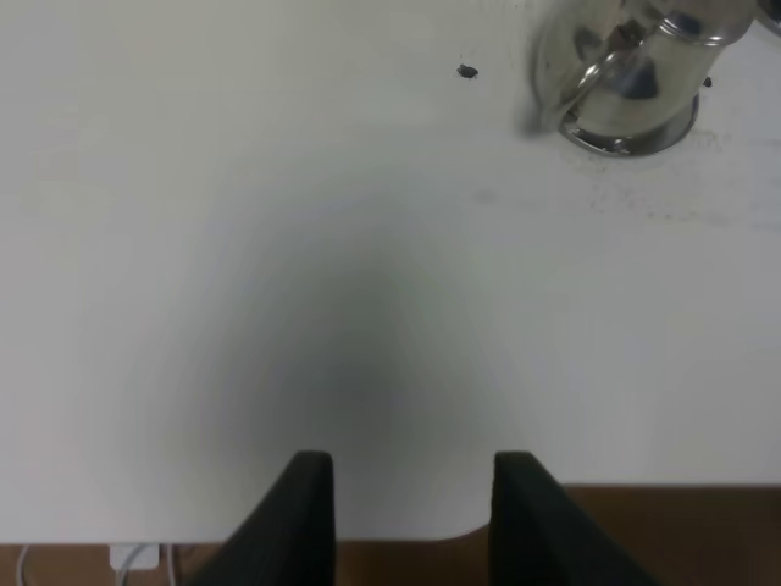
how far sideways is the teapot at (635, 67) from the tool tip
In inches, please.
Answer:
4.3 right
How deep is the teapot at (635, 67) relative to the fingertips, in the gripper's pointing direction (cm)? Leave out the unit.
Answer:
26.0
